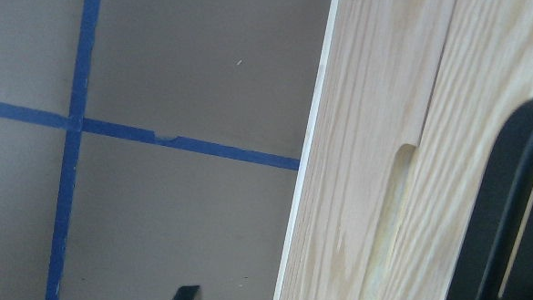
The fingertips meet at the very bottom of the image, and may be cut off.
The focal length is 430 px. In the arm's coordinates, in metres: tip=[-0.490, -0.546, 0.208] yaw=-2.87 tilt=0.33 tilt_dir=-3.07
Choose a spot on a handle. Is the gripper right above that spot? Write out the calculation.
Handle: pixel (475, 278)
Going straight down, the gripper lands at: (237, 178)
Gap right in the picture ≈ 0.028 m
Gap up in the picture ≈ 0.023 m (measured in the arm's xy plane; from this camera angle, the point appears below the landing spot)
Picture right, in the arm's axes = (cos(yaw), sin(yaw)) = (cos(-2.87), sin(-2.87)) = (-0.963, -0.268)
Picture up, in the arm's axes = (-sin(yaw), cos(yaw)) = (0.268, -0.963)
Move = gap right × picture right + gap up × picture up = 0.028 × (-0.963, -0.268) + 0.023 × (0.268, -0.963) = (-0.021, -0.030) m
New position = tip + move = (-0.490, -0.546) + (-0.021, -0.030) = (-0.511, -0.576) m
Length of the move = √((-0.021)² + (-0.030)²) = 0.037 m
Lined up (within 0.02 m)? 0.037 ≥ 0.02, so no
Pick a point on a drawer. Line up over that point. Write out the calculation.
Drawer: pixel (497, 63)
Going straight down, the gripper lands at: (237, 178)
Gap right in the picture ≈ 0.075 m
Gap up in the picture ≈ 0.083 m
Picture right, in the arm's axes = (cos(yaw), sin(yaw)) = (cos(-2.87), sin(-2.87)) = (-0.963, -0.268)
Picture up, in the arm's axes = (-sin(yaw), cos(yaw)) = (0.268, -0.963)
Move = gap right × picture right + gap up × picture up = 0.075 × (-0.963, -0.268) + 0.083 × (0.268, -0.963) = (-0.050, -0.100) m
New position = tip + move = (-0.490, -0.546) + (-0.050, -0.100) = (-0.540, -0.646) m
Length of the move = √((-0.050)² + (-0.100)²) = 0.112 m
Lined up before the move (within 0.02 m)? 0.112 ≥ 0.02, so no
